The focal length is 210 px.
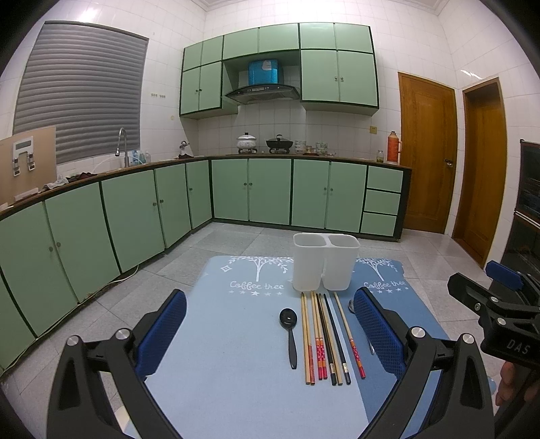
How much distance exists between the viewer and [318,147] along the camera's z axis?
1902 millimetres

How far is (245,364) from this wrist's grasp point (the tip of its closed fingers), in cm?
24.5

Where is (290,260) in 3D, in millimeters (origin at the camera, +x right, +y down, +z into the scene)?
(60, 92, 603)

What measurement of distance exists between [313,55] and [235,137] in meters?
1.465

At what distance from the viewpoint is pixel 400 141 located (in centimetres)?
174.8

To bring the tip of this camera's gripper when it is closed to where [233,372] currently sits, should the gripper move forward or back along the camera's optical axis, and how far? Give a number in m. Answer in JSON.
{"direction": "forward", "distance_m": 0.138}

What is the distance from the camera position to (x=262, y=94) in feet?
6.373

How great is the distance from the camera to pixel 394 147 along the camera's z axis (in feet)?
5.515

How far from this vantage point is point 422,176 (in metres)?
2.004

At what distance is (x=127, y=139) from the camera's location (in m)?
1.551

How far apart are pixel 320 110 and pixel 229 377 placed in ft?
8.320

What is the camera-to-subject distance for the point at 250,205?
2.233 meters

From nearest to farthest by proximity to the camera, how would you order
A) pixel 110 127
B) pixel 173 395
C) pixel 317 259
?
pixel 173 395 < pixel 317 259 < pixel 110 127

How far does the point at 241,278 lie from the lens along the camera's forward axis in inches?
20.33

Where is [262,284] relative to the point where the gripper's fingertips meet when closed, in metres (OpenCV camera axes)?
(-0.018, 0.100, 0.368)

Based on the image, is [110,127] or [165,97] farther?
[165,97]

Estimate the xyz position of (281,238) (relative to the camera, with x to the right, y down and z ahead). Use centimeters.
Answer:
(10.8, 8.4, 201.6)

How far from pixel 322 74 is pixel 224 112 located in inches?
51.30

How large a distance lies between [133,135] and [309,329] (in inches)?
88.56

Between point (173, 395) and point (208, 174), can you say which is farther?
point (208, 174)

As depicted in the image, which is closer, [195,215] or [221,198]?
[195,215]

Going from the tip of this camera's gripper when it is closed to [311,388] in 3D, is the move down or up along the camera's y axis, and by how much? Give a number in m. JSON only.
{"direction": "down", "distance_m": 0.205}

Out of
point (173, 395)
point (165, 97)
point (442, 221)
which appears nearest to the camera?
point (173, 395)

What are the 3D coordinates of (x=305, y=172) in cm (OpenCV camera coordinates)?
(34.5, -55.3, 192.9)

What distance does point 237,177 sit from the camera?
7.084ft

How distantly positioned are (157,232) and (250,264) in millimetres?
1282

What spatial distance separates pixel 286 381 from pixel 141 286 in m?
1.331
